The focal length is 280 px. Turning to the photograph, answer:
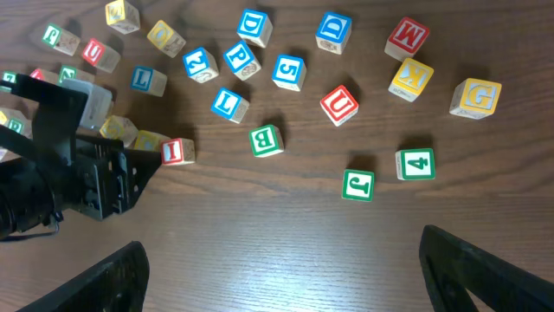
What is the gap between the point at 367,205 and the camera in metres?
0.314

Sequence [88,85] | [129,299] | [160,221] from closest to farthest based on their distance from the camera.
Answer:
[129,299] → [88,85] → [160,221]

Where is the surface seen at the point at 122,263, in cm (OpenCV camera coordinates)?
(-4.4, 3.2, 8.1)

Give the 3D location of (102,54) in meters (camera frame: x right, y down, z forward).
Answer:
(-0.234, -0.137, 0.380)

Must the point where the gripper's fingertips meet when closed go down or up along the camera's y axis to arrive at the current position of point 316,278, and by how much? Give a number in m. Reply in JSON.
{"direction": "down", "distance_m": 0.108}

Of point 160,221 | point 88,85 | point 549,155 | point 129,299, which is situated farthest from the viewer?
point 160,221

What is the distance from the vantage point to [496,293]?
0.063 metres

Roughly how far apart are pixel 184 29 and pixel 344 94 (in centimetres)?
24.1

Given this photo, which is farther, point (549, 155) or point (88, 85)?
point (549, 155)

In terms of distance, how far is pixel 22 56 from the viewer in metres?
0.459

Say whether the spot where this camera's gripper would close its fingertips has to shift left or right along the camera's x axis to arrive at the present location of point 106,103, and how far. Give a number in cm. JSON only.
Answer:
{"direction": "left", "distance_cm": 16.1}

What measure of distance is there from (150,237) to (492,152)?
42.1 cm

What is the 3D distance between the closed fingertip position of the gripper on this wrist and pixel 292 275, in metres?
0.259

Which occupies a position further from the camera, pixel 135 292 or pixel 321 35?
pixel 321 35

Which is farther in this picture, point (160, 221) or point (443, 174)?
point (160, 221)

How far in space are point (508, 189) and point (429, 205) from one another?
0.076m

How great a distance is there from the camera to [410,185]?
0.304 metres

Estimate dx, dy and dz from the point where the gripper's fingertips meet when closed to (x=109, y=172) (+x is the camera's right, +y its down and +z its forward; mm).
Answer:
(-158, -18, 173)

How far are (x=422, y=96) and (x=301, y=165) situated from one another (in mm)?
154

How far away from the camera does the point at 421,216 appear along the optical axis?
0.982 ft

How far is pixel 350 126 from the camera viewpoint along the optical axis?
1.060 feet

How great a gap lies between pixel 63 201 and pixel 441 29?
41.9 cm

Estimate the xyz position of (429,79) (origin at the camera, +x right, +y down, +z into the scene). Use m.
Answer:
(0.170, -0.082, 0.305)

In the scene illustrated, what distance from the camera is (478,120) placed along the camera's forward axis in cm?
29.2

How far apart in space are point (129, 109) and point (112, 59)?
7.5 centimetres

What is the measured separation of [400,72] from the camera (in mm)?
284

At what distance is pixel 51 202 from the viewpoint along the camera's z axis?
245 millimetres
